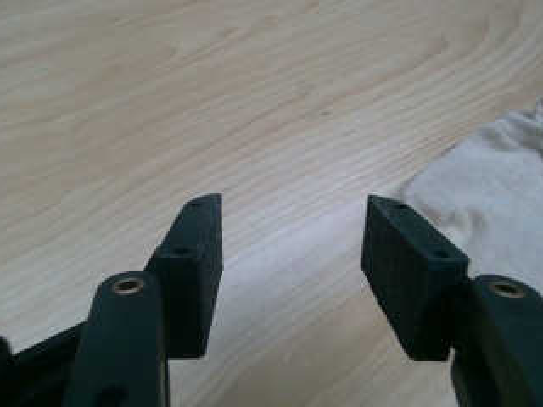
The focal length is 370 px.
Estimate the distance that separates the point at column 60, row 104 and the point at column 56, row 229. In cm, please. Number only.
9.3
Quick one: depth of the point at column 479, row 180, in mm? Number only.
202
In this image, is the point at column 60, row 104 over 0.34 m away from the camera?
Nope.
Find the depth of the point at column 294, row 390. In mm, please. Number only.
136
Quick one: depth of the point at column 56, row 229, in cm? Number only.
16.9
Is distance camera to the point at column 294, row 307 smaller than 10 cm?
Nope.
